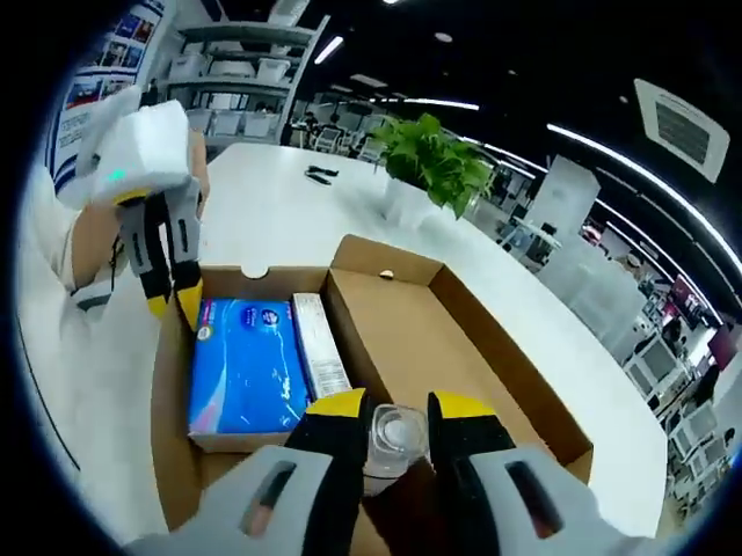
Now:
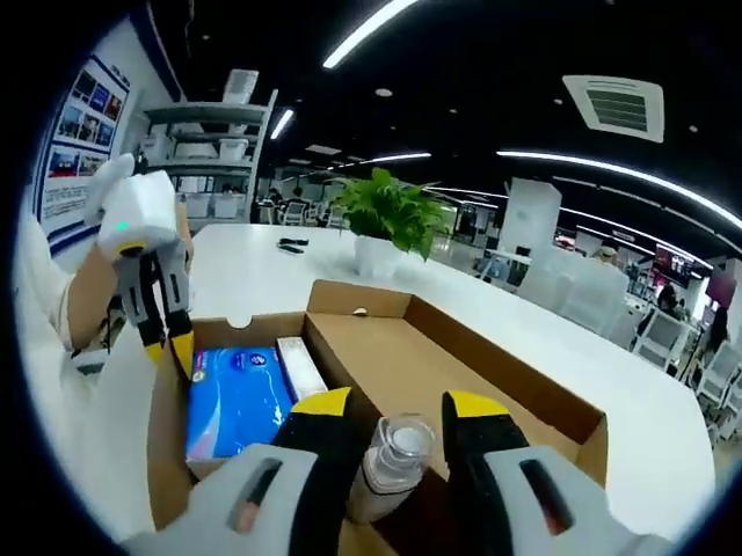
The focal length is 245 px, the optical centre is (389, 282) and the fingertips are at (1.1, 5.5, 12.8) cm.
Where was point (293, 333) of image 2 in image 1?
[312, 289]
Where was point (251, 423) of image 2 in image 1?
[258, 395]
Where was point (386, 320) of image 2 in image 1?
[411, 286]
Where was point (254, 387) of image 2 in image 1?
[264, 351]
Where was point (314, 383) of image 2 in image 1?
[328, 354]
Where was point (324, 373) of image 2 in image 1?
[338, 341]
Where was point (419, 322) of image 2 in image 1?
[442, 294]
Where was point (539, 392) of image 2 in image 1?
[534, 392]
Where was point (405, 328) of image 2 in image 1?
[428, 297]
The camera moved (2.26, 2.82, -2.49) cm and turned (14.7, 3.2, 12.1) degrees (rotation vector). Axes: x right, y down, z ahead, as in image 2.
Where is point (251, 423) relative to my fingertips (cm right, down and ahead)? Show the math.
Same point in image 1: (258, 395)
Lens distortion: noticeable, but triangulation still works here
Without the rotation = (258, 395) rotated by (-14.7, -3.2, -12.1) degrees = (252, 525)
Disparity in y = 525 - 423 = 102 px
Pixels from centre = 525 - 282 = 243 px
Depth = (focal length * move down - pixels from centre * move ahead) / disparity = (245 * 2.82 - 243 * (-2.49)) / 102 = (690.9 - (-605.07)) / 102 = 1295.97 / 102 = 12.7 cm
Right of the camera ~ -9.5 cm
Down from the camera ~ 9.7 cm
From the fingertips = (right, down, depth) - fingertips = (-9.5, 9.7, 12.7) - (1.1, 5.5, 12.8) = (-10.6, 4.2, -0.1) cm
Would closing now pinch that exact spot? no
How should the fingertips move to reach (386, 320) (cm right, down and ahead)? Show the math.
Same point in image 1: (411, 286)
Lens distortion: small
Without the rotation = (411, 286) rotated by (-14.7, -3.2, -12.1) degrees = (405, 346)
Disparity in y = 346 - 320 = 26 px
Pixels from centre = 346 - 282 = 64 px
Depth = (focal length * move down - pixels from centre * move ahead) / disparity = (245 * 2.82 - 64 * (-2.49)) / 26 = (690.9 - (-159.36)) / 26 = 850.26 / 26 = 32.7 cm
Right of the camera = (x - centre x) * depth / focal length = (386 - 389) * 32.7 / 245 = -0.4 cm
Down from the camera = (y - centre y) * depth / focal length = (320 - 282) * 32.7 / 245 = 5.1 cm
From the fingertips = (right, down, depth) - fingertips = (-0.4, 5.1, 32.7) - (1.1, 5.5, 12.8) = (-1.5, -0.4, 19.9) cm
Would closing now pinch that exact spot? no
